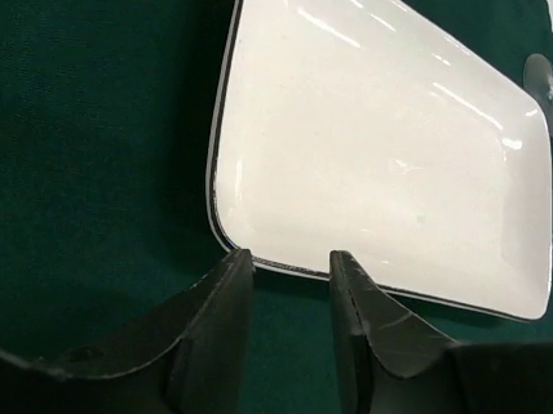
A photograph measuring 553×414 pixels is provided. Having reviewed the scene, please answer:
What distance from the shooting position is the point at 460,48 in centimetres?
30.2

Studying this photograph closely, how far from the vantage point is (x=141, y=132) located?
0.198 metres

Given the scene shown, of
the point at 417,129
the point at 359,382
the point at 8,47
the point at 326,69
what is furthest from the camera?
the point at 417,129

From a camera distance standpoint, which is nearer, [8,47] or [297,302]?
[8,47]

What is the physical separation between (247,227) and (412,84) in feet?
0.486

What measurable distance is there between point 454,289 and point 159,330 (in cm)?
20.9

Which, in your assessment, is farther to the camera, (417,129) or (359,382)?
(417,129)

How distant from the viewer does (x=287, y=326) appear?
0.221m

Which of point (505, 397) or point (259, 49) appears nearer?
point (505, 397)

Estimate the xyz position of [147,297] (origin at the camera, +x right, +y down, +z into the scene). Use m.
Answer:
(-0.046, 0.033, 0.188)

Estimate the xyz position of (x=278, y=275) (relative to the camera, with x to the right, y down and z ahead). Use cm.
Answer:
(0.1, 3.0, 22.4)

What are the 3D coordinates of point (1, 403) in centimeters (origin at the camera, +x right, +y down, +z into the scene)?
(-2.0, 1.5, 3.9)

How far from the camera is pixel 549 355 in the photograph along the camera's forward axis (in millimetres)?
32

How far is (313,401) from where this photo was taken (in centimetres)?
22.1

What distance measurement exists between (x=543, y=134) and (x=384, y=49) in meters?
0.147

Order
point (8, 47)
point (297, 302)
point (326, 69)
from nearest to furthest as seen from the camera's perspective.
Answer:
1. point (8, 47)
2. point (297, 302)
3. point (326, 69)

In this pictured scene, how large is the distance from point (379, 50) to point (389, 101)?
1.11 inches

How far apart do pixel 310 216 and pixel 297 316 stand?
0.046 metres

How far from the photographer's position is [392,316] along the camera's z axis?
3.71 inches

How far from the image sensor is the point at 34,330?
164mm

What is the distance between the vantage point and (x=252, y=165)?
22.0 cm

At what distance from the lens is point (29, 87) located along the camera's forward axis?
17.6 centimetres

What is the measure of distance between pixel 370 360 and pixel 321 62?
0.202m
